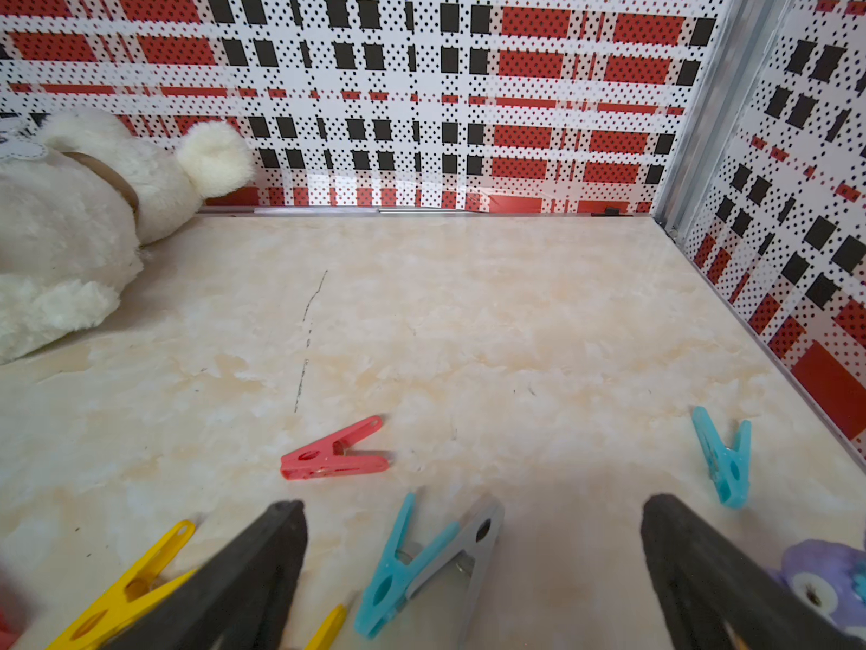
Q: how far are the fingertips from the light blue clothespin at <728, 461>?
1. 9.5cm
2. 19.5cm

2

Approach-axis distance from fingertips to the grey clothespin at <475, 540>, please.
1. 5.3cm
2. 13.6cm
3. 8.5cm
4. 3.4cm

1

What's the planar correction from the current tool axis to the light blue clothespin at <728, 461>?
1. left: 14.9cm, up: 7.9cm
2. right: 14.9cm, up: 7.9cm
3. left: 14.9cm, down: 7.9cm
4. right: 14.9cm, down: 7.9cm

4

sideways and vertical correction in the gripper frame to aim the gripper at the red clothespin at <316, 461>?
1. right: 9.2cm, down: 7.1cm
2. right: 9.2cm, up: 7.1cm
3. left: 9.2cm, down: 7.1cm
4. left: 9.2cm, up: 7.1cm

3

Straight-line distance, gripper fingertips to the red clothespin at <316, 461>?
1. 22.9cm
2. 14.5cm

2

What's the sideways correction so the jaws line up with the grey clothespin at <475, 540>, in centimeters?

left: 0.2cm

